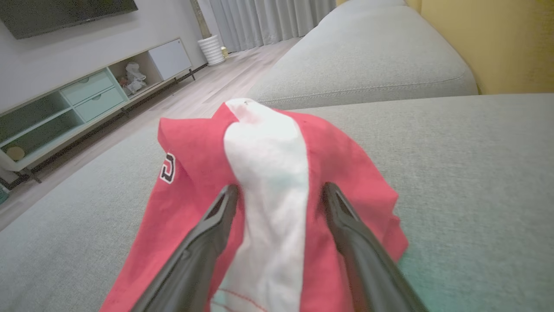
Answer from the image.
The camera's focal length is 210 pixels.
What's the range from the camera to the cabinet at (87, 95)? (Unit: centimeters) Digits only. 172.5
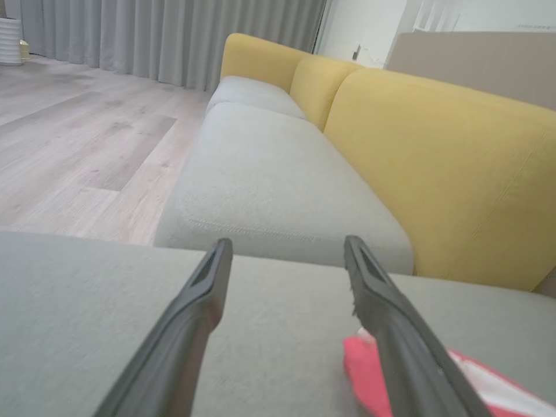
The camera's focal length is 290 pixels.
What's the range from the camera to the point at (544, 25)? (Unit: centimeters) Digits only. 94.4
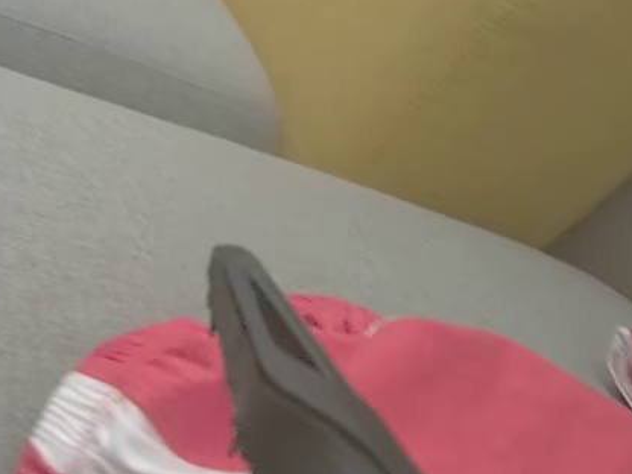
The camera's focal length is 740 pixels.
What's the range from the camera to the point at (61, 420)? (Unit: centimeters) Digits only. 16.1
